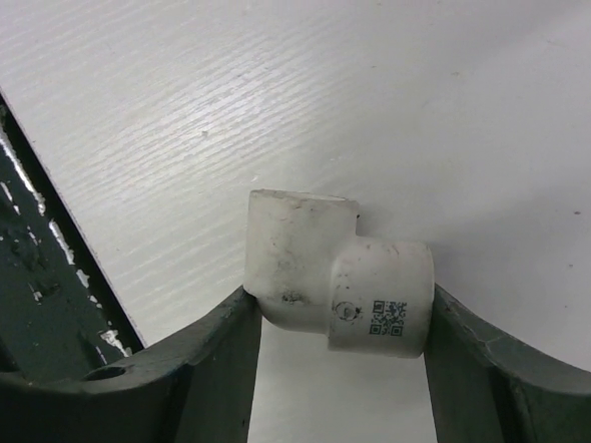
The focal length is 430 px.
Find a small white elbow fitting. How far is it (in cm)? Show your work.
Pixel: (341, 285)
Opposite edges: (245, 263), (432, 284)
Apparent size = √((432 - 245)² + (284 - 263)²) = 188 px
True size ≈ 5.5 cm
Distance from the camera = focal length × true size / apparent size = 430 × 5.5 / 188 = 12.6 cm
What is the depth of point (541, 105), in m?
0.16
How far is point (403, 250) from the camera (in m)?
0.13
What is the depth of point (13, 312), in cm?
16.0
